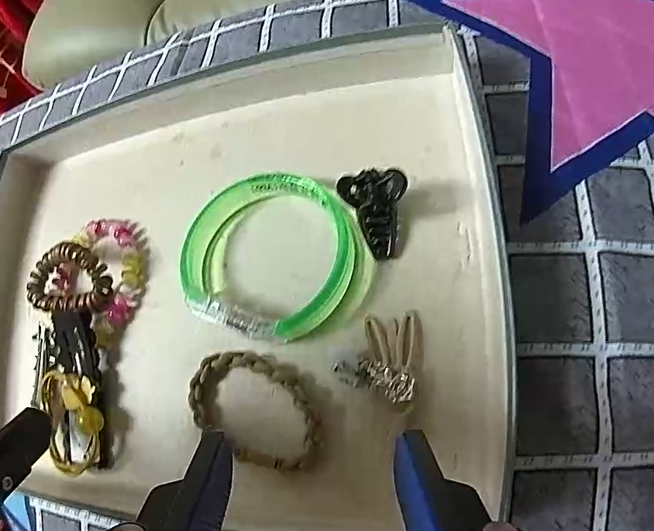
Operator: When you look at this picture and think about how far things are from the camera, which would you say is nearer, the whole pink star at (x=618, y=69) or the point at (x=359, y=464)?
Robot: It looks like the point at (x=359, y=464) is nearer.
Operator: From the viewpoint of this shot, is the point at (x=203, y=220) under 12 centimeters away?
Robot: No
Operator: From where this photo was taken, how far away is the point at (x=375, y=129) (centimeters)?
Robot: Close to 22.3 centimeters.
Operator: Find out if the point at (x=258, y=168) is farther than 31 centimeters from the camera
Robot: No
Operator: camera to the point at (x=447, y=430) distance pls
Answer in centimeters.
Robot: About 16.8 centimeters from the camera.
Operator: Please tell me the depth of the point at (x=393, y=85) as seen from the camera. Answer in centimeters.
Robot: I'd estimate 23.0 centimeters.
Operator: Give an estimate of the distance between the point at (x=203, y=220) and the whole pink star at (x=618, y=69). Answer in centimeters.
Robot: Estimated: 22.7 centimeters.
